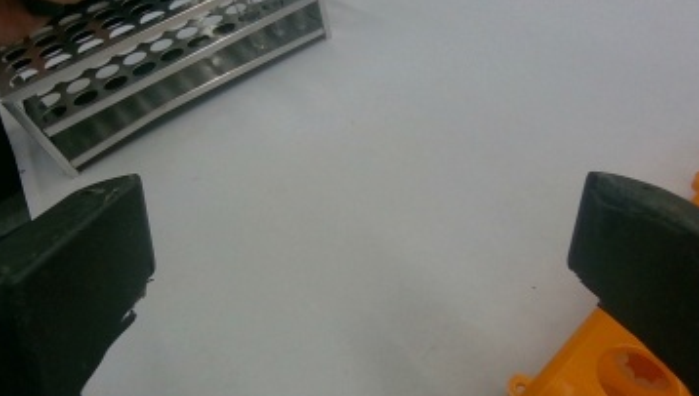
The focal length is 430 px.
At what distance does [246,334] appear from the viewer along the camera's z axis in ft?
0.66

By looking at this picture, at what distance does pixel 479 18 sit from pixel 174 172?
10.75 inches

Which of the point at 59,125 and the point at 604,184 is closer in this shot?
the point at 604,184

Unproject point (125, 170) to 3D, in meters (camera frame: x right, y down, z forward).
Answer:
(-0.162, -0.020, 0.299)

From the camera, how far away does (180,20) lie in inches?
11.53

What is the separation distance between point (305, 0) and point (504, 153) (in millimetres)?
207

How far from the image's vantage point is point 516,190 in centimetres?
23.2

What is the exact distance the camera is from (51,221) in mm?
67

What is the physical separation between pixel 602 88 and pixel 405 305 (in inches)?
7.66

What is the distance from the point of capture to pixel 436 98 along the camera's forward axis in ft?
0.97

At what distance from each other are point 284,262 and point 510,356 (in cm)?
11.5

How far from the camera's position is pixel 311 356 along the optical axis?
18.9 centimetres

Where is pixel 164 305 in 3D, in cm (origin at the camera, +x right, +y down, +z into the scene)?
(-9.7, 5.6, 21.9)

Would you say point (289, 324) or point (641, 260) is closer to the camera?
point (641, 260)

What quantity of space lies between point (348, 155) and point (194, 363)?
0.15 m

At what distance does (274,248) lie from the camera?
0.762 feet

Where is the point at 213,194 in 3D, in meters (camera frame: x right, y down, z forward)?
(-0.087, -0.003, 0.268)

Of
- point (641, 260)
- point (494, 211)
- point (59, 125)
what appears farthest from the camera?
point (59, 125)

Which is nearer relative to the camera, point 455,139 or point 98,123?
point 455,139

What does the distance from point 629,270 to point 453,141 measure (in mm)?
197

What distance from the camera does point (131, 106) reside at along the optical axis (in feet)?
1.03

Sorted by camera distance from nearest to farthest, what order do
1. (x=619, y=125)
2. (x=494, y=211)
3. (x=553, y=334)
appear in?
(x=553, y=334)
(x=494, y=211)
(x=619, y=125)

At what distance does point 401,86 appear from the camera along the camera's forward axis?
31.1 centimetres
